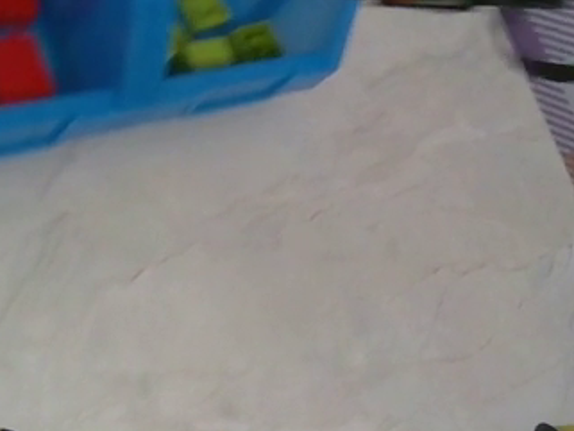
What's the z-distance of the spot at pixel 213,397 from the camera? Round it.
Answer:
About 42 centimetres.
Which is farther out, the spot at pixel 267,295 or the spot at pixel 508,349?
Answer:
The spot at pixel 508,349.
The spot at pixel 456,174 — depth? Round it.
Answer:
About 59 centimetres.
